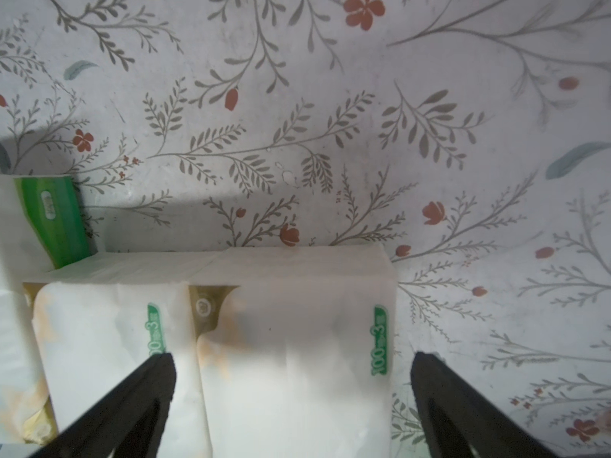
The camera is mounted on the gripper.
What is the Euclidean distance between point [1, 225] and point [131, 102] in m? Leave out the unit.

0.090

Estimate the camera's range to point [350, 60]. (in m) Leave out the unit.

0.135

Distance of point [292, 130] from the lens in m? Leave out the unit.

0.144

Quick one: depth of point [1, 225] in m? Leave out the unit.

0.121

Need the farther of point [199, 413] and point [510, 220] from the camera.

point [510, 220]

How far away from the viewer does point [131, 102] sit in m? Leave out the unit.

0.150

